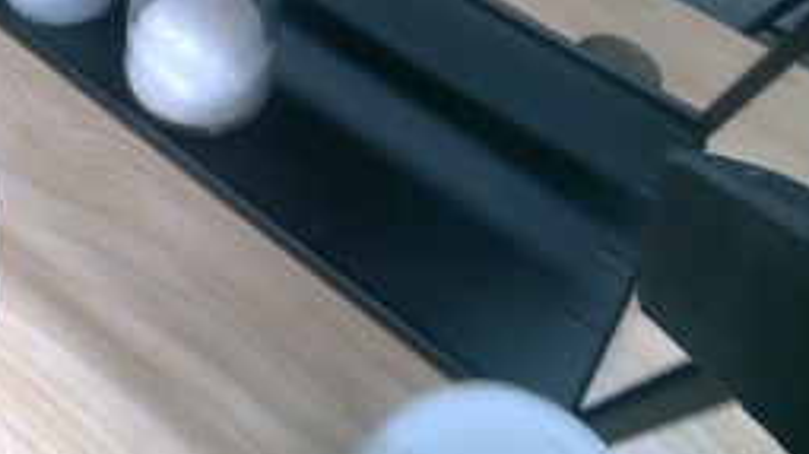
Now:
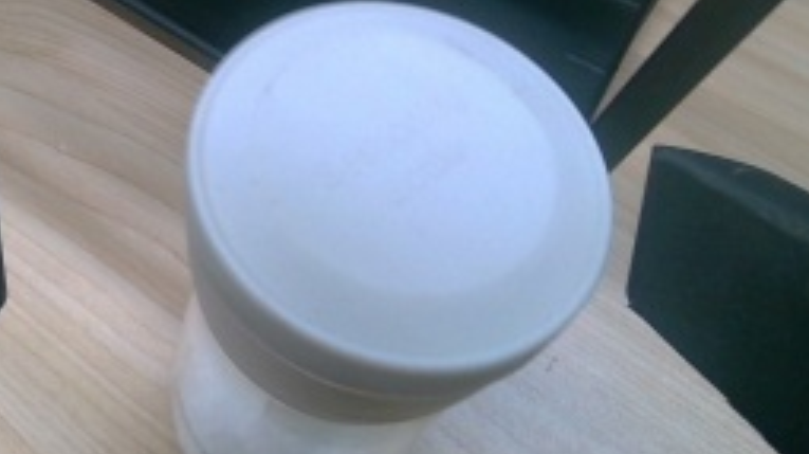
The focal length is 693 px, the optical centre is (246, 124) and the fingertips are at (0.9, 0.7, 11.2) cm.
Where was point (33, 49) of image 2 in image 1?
[114, 208]
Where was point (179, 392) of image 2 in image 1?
out of view
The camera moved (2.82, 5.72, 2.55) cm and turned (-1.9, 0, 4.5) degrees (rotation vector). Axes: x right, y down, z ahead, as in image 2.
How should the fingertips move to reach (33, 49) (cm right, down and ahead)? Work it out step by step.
In image 1: (114, 208)
Lens distortion: small
Without the rotation = (114, 208) rotated by (1.9, 0, -4.5) degrees = (121, 195)
Shift in y = 195 - 49 = 146 px
Pixels from centre = 195 - 124 = 71 px
Depth = (focal length · move down - pixels from centre · move ahead) / shift = (693 · 5.72 - 71 · 2.55) / 146 = (3963.96 - 181.05) / 146 = 3782.91 / 146 = 25.9 cm
Right of the camera = (x - centre x) · depth / focal length = (33 - 246) · 25.9 / 693 = -8.0 cm
Down from the camera = (y - centre y) · depth / focal length = (49 - 124) · 25.9 / 693 = -2.8 cm
Offset = (right, down, depth) - fingertips = (-8.0, -2.8, 25.9) - (0.9, 0.7, 11.2) = (-8.9, -3.5, 14.7) cm
Is that point where the fingertips would close? no
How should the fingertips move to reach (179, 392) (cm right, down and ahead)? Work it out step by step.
In image 1: out of view, so can't triangulate
Depth by eye ≈ 17.5 cm
Right of the camera = (x - centre x) · depth / focal length = (179 - 246) · 17.5 / 693 = -1.7 cm
Down from the camera = (y - centre y) · depth / focal length = (392 - 124) · 17.5 / 693 = 6.8 cm
Offset = (right, down, depth) - fingertips = (-1.7, 6.8, 17.5) - (0.9, 0.7, 11.2) = (-2.6, 6.1, 6.3) cm
Is that point where the fingertips would close? no
